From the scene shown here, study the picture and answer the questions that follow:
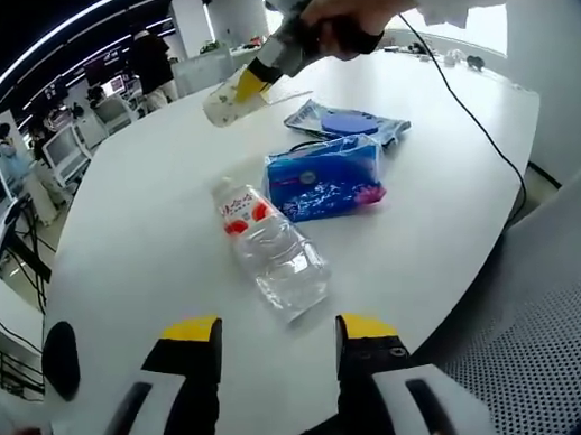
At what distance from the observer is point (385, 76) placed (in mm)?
673

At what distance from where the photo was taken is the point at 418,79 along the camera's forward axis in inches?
25.61

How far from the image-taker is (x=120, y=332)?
0.184 m

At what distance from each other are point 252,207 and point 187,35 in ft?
20.614

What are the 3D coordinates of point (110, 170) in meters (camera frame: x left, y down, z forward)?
(0.487, -0.126, 0.498)

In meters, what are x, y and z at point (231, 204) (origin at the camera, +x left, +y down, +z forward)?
(0.054, -0.012, 0.214)

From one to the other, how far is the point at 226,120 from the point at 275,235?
197mm

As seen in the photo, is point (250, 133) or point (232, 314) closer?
point (232, 314)

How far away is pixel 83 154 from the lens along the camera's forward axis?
1893 mm

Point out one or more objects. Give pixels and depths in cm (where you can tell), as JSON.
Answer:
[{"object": "cable", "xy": [472, 116]}, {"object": "white table", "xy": [160, 274], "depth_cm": 23.7}, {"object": "blue tissue pack", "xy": [323, 176], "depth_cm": 26.8}, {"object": "blue disc", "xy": [348, 122], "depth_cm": 39.9}, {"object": "black mouse", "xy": [61, 360]}, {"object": "clear water bottle", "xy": [271, 244]}]

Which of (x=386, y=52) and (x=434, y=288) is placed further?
(x=386, y=52)

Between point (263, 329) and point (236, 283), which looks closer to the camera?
point (263, 329)

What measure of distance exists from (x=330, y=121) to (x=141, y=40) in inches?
107.45

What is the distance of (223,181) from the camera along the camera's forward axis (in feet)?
0.878

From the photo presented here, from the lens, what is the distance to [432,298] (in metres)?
0.172

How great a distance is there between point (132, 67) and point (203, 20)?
3770 mm

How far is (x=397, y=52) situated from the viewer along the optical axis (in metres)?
1.199

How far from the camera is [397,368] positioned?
0.065 metres
